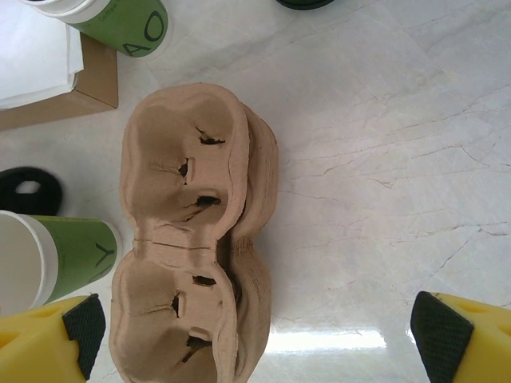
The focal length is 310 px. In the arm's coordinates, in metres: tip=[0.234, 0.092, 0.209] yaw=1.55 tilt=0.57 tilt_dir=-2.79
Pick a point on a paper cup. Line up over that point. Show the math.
Paper cup: at (52, 255)
Spot straight below the gripper: (307, 245)
Error right in the picture ~ -0.180 m
Error up in the picture ~ -0.001 m
Picture right, in the arm's axes = (cos(yaw), sin(yaw)) = (cos(1.55), sin(1.55)) = (0.021, 1.000)
Picture up, in the arm's axes = (-sin(yaw), cos(yaw)) = (-1.000, 0.021)
Move = error right * picture right + error up * picture up = -0.180 * (0.021, 1.000) + (-0.001) * (-1.000, 0.021) = (-0.003, -0.180) m
Target = tip + move = (0.234, 0.092) + (-0.003, -0.180) = (0.231, -0.088) m
Length of the move = sqrt((-0.003)**2 + (-0.180)**2) = 0.180 m
Lined up already (within 0.02 m)? 0.180 >= 0.02, so no
